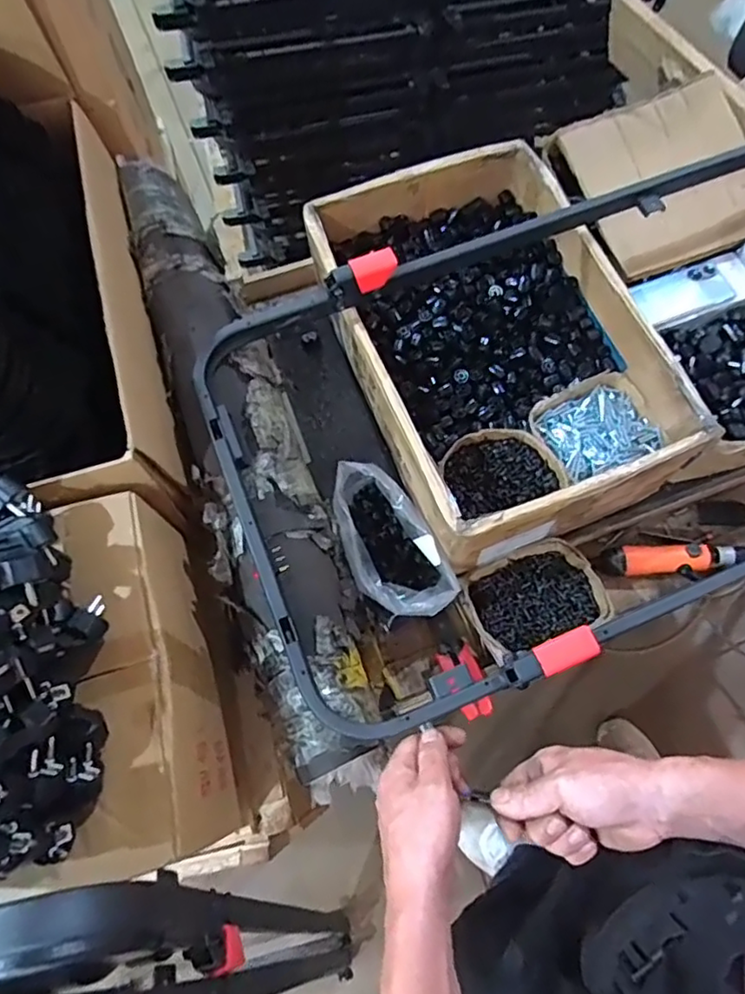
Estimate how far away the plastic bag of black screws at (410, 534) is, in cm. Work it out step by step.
Opposite edges: (341, 461), (428, 616)
Physical size ≈ 23.0 cm
Size in the image = √((428 − 341)² + (616 − 461)²) = 178 px
Focal length ≈ 610 px
Depth = focal length × physical size / size in the image = 610 × 23.0 / 178 = 78.8 cm
